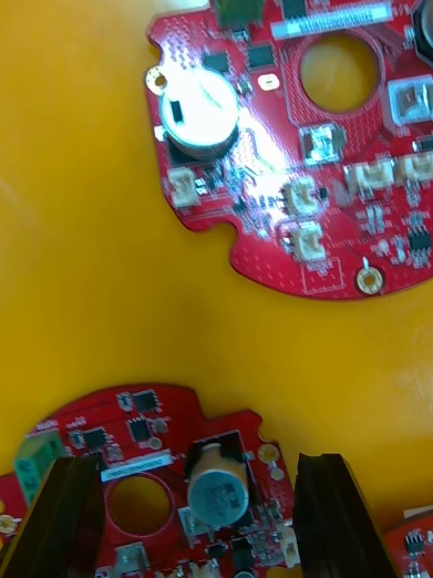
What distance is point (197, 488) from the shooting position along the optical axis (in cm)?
11.6

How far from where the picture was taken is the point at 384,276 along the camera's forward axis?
0.107 m

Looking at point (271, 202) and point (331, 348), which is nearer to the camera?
point (271, 202)

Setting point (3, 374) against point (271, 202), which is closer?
point (271, 202)

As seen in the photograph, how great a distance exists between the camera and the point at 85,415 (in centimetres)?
13.0

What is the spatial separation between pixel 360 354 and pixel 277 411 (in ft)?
0.098

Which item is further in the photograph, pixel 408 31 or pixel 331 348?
pixel 331 348

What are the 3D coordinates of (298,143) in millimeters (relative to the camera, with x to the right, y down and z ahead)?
(19, -34, 102)

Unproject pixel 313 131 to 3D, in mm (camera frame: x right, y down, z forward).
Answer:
(23, -37, 101)

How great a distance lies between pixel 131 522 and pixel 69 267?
8.2 cm

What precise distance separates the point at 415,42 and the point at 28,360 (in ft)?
0.431

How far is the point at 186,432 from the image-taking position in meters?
0.132

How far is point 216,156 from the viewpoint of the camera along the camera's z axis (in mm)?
97

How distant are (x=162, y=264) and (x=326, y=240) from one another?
0.044m

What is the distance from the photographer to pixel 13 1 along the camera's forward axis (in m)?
0.099

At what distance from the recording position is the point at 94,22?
101mm

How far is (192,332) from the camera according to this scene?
0.125 meters

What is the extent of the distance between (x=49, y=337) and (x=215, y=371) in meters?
0.049

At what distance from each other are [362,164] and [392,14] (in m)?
0.035

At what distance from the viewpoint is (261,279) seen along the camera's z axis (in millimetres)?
106

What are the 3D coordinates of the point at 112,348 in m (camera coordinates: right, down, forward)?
(-0.030, 0.017, 0.126)
